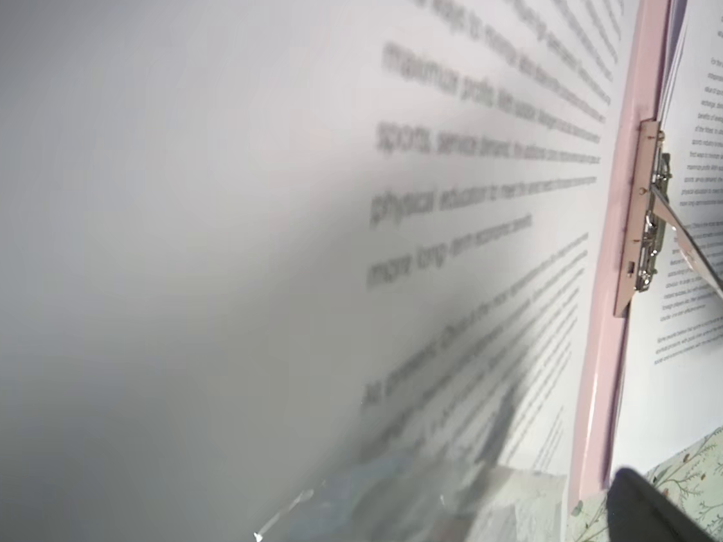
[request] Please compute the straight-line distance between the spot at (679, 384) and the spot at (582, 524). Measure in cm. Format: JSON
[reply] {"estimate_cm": 11.0}
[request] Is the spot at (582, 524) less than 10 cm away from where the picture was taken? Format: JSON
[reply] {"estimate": false}
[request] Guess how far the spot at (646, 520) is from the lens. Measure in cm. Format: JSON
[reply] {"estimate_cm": 7.9}
